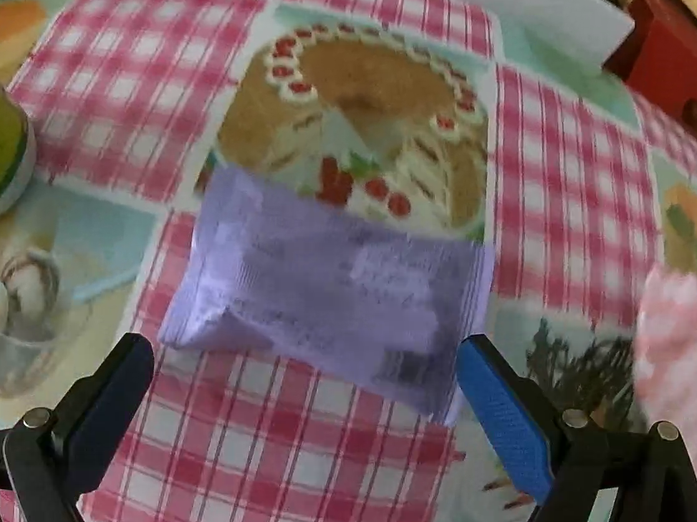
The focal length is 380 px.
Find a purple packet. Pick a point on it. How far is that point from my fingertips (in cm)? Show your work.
Where the fingertips would meet: at (301, 331), depth ≈ 13.1 cm
Purple packet: at (378, 308), depth ≈ 12.5 cm
Forward = object depth − fingertip depth = 12.5 − 13.1 = -0.6 cm
Right of the fingertips ≈ 2.6 cm
Down from the fingertips ≈ -0.9 cm
Total distance = √(forward² + right² + down²) = √((-0.6)² + 2.6² + (-0.9)²) = 2.8 cm
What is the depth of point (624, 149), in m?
0.163
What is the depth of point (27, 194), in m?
0.136
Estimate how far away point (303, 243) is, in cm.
13.1
